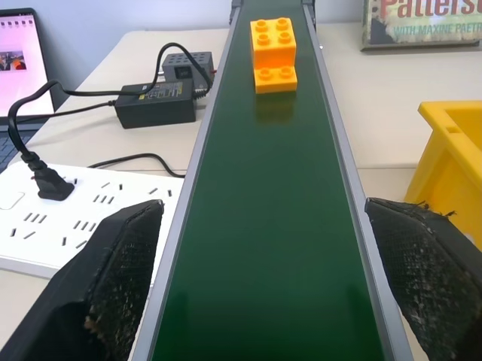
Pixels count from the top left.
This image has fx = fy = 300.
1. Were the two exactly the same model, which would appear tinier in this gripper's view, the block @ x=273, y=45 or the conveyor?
The block.
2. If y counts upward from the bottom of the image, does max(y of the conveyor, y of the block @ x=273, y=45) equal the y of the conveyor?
No.
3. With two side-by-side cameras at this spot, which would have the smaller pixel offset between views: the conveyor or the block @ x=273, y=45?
The block.
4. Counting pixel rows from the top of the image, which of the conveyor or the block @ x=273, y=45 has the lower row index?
The block.
